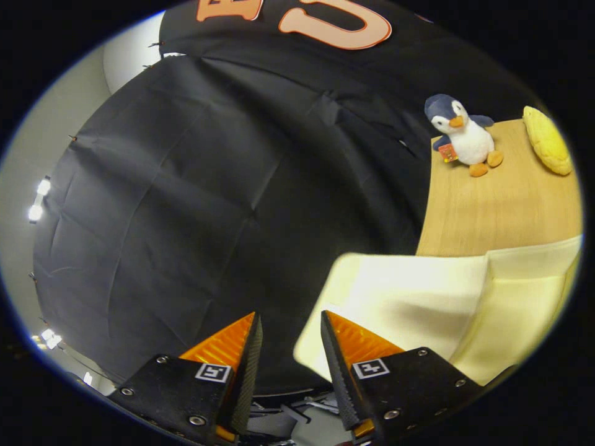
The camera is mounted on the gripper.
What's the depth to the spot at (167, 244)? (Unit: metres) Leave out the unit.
0.548

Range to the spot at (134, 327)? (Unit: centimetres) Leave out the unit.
46.2

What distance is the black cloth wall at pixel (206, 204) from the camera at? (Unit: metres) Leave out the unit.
0.604

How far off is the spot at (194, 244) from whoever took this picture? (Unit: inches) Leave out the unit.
22.9

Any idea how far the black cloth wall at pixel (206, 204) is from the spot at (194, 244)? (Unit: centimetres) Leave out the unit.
15.0

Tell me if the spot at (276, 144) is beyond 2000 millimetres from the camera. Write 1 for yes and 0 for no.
0

